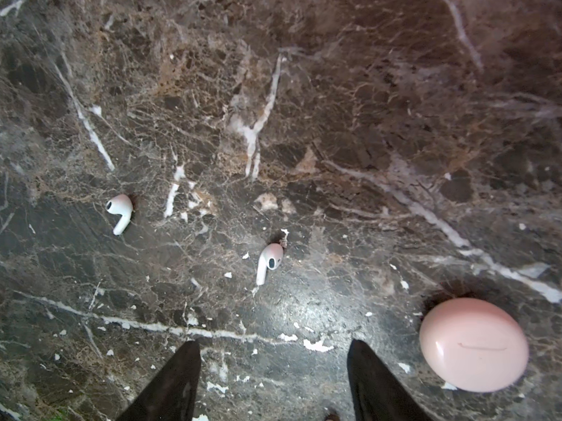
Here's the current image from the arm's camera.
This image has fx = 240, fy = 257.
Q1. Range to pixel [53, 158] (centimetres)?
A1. 18.8

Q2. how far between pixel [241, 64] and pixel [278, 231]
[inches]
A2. 4.1

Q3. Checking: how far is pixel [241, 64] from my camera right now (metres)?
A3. 0.150

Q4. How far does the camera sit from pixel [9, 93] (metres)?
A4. 0.187

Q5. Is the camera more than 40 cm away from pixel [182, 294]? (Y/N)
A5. N

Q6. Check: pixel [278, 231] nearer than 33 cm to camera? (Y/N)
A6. Y

